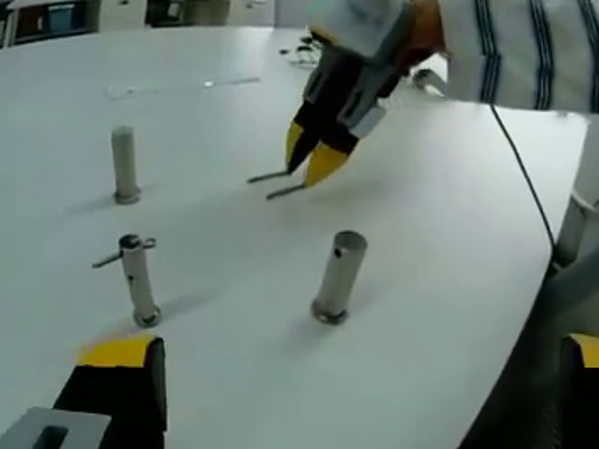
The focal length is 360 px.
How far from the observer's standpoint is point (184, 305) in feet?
0.740

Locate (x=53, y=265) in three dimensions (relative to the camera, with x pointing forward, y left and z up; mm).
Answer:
(221, 185, -35)

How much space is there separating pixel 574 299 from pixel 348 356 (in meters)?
0.222

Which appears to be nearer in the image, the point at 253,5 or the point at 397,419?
the point at 397,419

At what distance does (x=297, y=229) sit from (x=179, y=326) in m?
0.136

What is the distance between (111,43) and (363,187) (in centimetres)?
78.6

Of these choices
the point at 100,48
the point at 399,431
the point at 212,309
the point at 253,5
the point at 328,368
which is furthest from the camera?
the point at 253,5

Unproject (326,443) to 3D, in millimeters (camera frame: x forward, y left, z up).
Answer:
(167, -10, -118)

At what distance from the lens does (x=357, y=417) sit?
18.1 cm

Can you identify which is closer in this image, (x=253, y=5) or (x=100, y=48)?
(x=100, y=48)

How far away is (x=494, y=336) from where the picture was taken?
237 millimetres

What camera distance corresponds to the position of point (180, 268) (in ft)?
0.820

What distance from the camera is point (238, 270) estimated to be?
0.853 ft

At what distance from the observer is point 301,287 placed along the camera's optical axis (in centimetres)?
25.6

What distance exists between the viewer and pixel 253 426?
17.0cm

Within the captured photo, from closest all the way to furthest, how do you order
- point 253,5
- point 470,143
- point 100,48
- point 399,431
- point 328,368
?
point 399,431, point 328,368, point 470,143, point 100,48, point 253,5

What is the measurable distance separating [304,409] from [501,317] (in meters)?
0.178

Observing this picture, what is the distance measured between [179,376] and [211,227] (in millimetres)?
135

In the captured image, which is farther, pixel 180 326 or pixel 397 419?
pixel 180 326

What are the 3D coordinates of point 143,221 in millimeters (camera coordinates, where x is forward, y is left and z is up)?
(281, 131, 0)

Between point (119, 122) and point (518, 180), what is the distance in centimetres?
58.6

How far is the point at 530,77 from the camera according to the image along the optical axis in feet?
0.727

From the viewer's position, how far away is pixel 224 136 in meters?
0.426
